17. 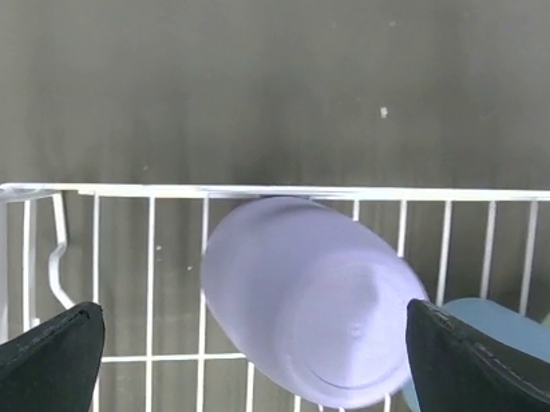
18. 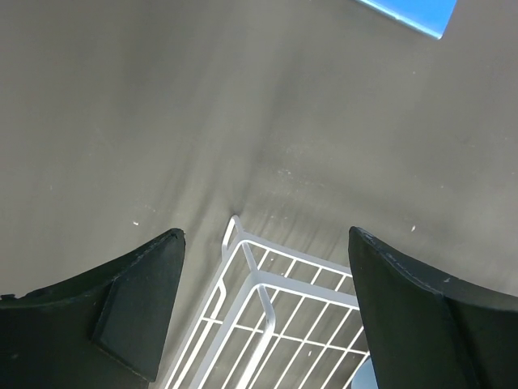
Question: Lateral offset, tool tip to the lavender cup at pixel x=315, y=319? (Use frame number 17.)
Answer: The left/right gap between the gripper fingers and the lavender cup at pixel x=315, y=319 measures 0.7 in to the right.

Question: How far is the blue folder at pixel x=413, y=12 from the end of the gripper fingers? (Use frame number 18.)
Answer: Distance from the claw tips to the blue folder at pixel x=413, y=12 is estimated at 8.5 in.

